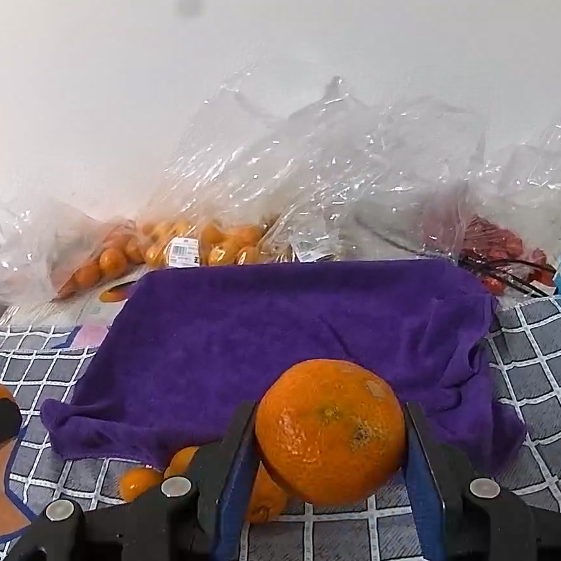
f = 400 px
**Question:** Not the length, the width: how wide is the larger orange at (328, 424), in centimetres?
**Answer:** around 3.9 cm

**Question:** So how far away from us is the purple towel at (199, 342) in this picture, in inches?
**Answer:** around 14.5 in

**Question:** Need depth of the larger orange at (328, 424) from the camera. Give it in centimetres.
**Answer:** around 9.4 cm

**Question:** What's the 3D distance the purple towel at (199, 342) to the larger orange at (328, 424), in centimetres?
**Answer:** around 30.1 cm

